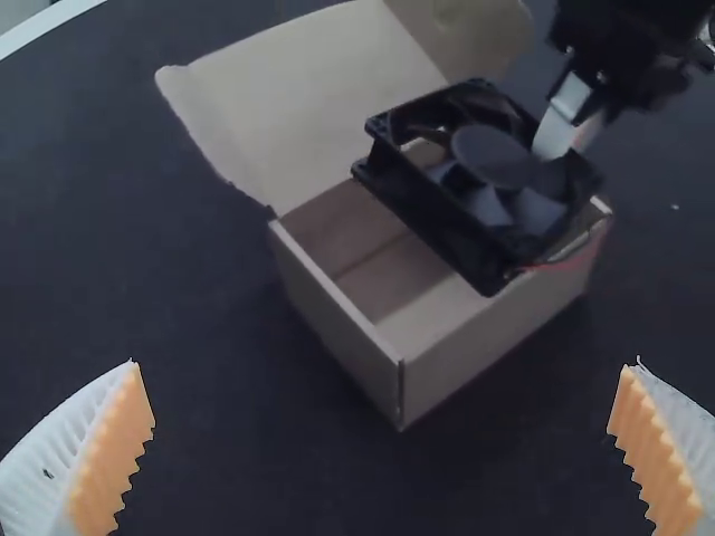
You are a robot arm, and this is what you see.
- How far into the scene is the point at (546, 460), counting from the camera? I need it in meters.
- 0.359m.
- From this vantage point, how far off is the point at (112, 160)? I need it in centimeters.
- Its depth is about 53.8cm.
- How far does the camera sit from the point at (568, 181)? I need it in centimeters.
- It's about 30.0cm away.
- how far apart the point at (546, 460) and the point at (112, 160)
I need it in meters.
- About 0.468m, straight-line.
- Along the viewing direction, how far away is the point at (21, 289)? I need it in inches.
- 17.6in from the camera.
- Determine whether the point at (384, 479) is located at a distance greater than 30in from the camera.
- no
